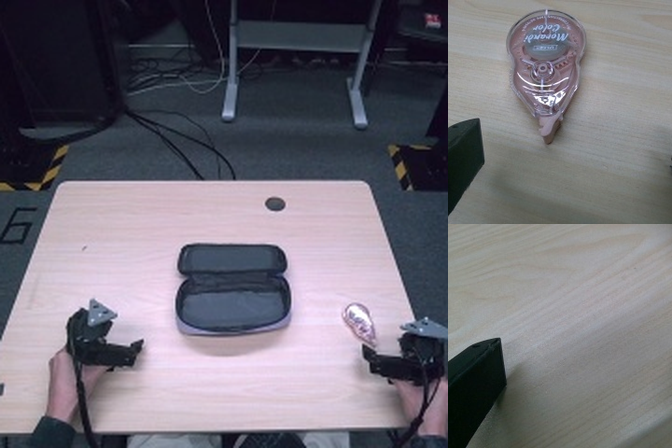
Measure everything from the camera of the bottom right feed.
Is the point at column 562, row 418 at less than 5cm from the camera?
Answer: nope
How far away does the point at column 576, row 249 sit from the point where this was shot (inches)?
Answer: 5.4
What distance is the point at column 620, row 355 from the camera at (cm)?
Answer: 10.2
